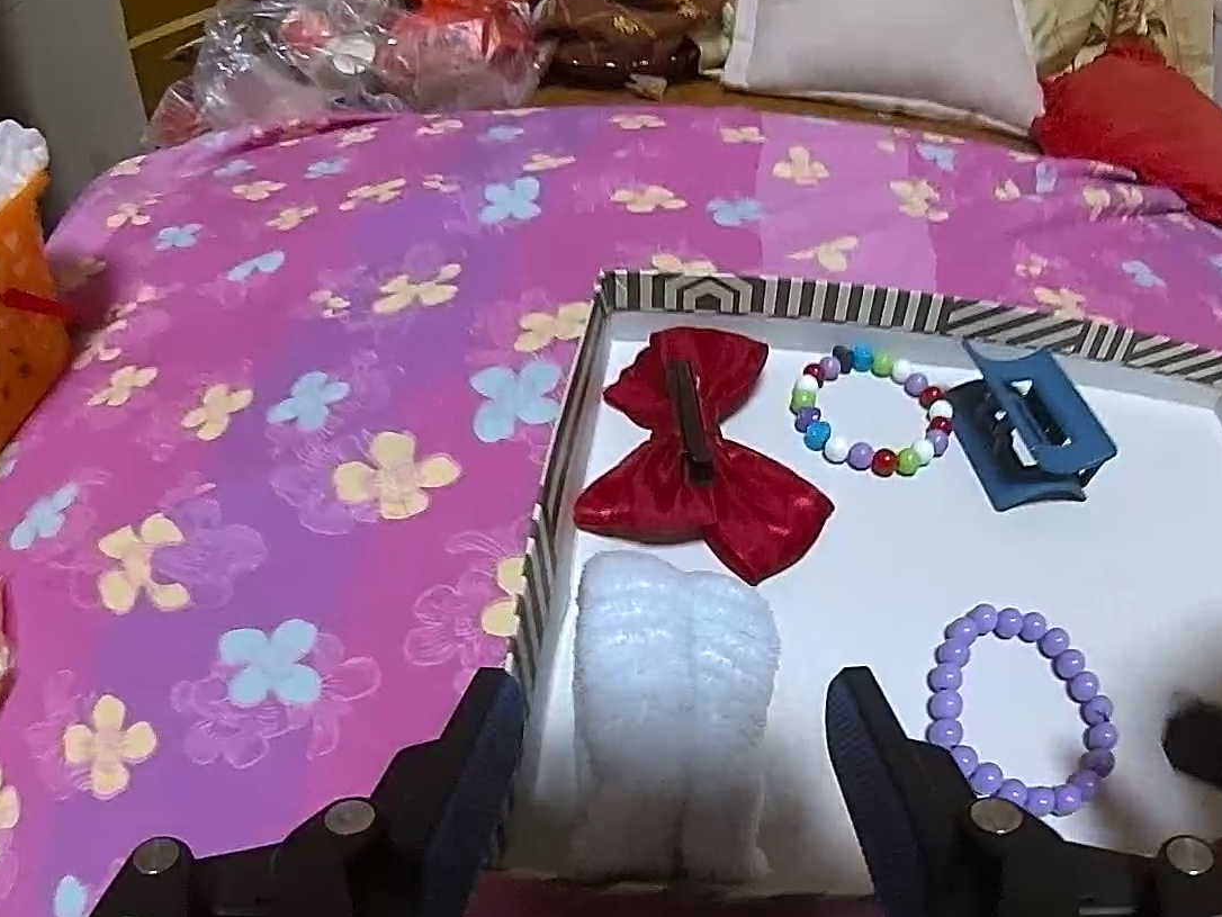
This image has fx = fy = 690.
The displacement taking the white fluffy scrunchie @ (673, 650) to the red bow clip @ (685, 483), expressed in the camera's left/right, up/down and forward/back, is 0.4 cm to the right, 3.9 cm up and 7.3 cm forward.
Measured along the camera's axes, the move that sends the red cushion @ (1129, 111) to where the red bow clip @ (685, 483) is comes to 51.1 cm to the left, 44.0 cm down and 34.6 cm back.
